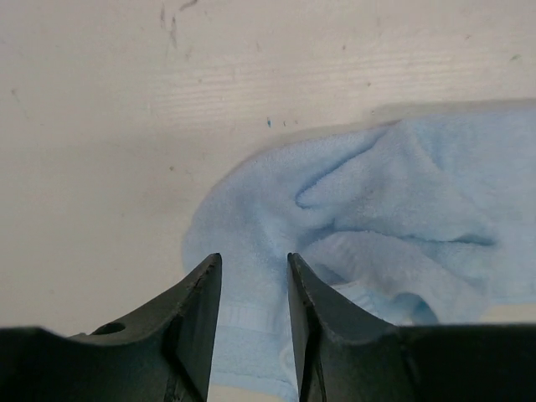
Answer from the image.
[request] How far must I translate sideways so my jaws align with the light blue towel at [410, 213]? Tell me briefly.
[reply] That's 9.5 centimeters right.
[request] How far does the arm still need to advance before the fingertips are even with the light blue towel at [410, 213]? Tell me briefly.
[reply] Around 5.0 centimeters to go.
